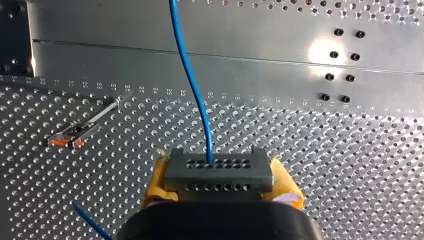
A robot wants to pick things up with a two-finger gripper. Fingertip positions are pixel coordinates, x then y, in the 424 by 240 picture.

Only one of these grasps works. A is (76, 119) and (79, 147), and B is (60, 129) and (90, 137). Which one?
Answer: A

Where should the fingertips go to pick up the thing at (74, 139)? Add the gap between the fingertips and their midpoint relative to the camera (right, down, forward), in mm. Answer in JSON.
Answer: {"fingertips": [[73, 119], [76, 147]], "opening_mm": 31, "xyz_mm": [-145, 6, 318]}

